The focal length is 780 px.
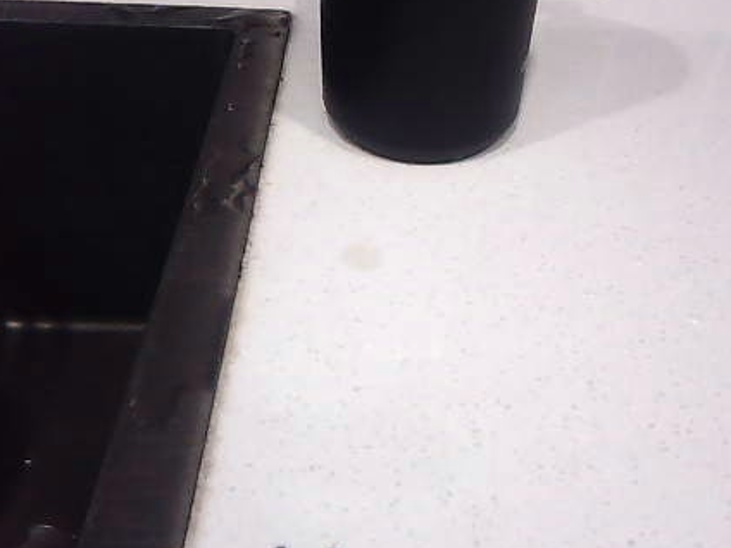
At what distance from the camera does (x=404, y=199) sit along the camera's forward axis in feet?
0.971

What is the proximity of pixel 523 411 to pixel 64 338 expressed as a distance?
1.205 ft

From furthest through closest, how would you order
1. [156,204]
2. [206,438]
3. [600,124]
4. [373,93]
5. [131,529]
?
[156,204] > [600,124] > [373,93] > [206,438] > [131,529]

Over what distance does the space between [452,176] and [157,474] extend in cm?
16.4

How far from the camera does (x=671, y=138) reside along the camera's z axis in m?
0.329

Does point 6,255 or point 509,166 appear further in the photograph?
point 6,255

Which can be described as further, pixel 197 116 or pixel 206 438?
pixel 197 116

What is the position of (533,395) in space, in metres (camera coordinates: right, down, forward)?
(0.049, 0.035, 0.226)

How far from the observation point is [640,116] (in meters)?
0.343

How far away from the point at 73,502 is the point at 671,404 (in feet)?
1.060

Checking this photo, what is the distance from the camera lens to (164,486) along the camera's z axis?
19.8 cm

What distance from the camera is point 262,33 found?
1.258 ft

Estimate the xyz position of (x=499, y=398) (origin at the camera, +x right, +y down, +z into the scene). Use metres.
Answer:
(0.038, 0.036, 0.224)

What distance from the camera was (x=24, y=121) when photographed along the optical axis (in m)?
0.419

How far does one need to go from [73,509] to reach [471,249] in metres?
0.273

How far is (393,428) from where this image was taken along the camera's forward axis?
0.216m

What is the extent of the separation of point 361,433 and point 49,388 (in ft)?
1.057

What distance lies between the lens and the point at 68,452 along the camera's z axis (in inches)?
17.47

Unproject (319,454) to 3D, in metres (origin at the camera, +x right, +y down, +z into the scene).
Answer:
(-0.012, 0.048, 0.210)

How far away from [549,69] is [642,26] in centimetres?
7.5

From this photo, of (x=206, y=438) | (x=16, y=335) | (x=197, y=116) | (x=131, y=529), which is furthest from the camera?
(x=16, y=335)

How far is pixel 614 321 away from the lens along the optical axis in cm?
24.8
